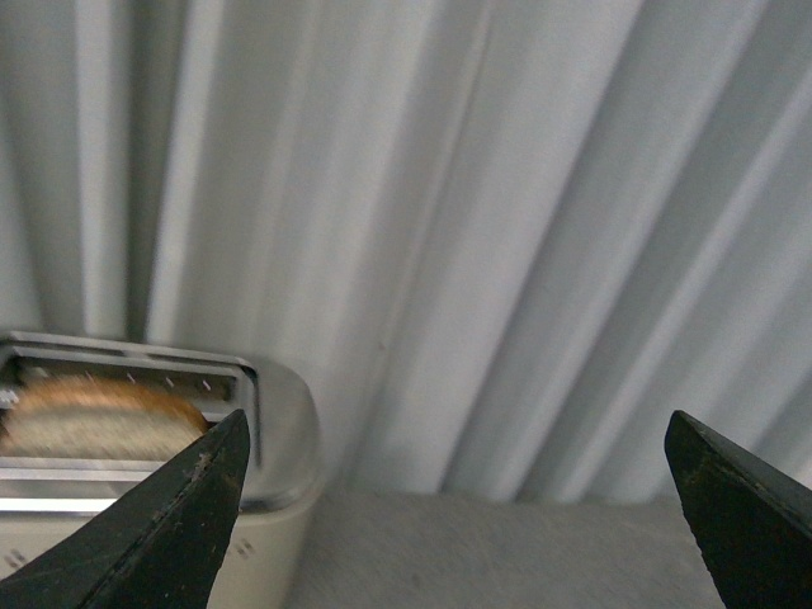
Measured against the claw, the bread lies left.
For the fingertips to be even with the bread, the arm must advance 14.2 centimetres.
